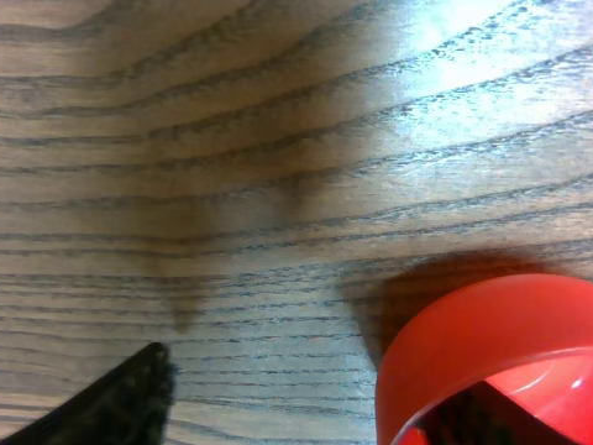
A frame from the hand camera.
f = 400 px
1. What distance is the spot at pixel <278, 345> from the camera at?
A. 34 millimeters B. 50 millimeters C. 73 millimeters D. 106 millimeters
D
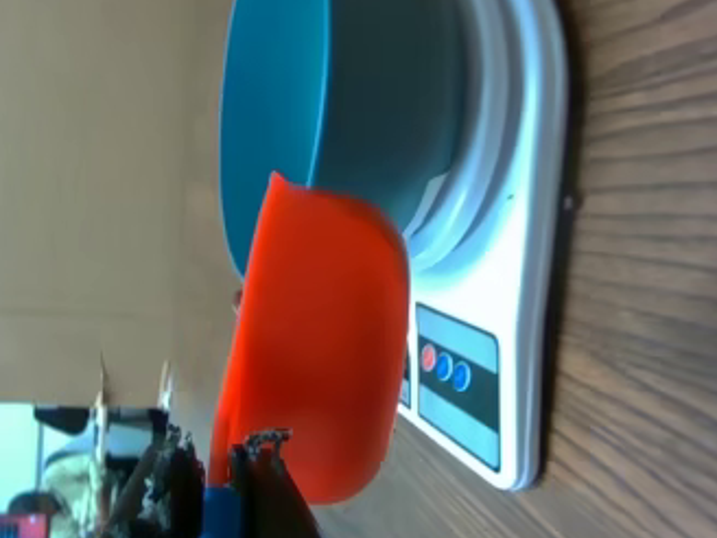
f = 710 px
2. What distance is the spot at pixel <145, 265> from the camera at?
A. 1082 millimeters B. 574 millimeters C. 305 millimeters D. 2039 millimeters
A
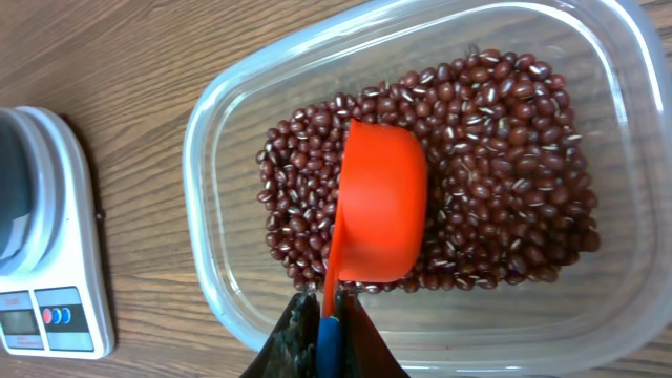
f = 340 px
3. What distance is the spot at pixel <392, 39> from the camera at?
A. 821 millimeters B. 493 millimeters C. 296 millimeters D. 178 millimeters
D
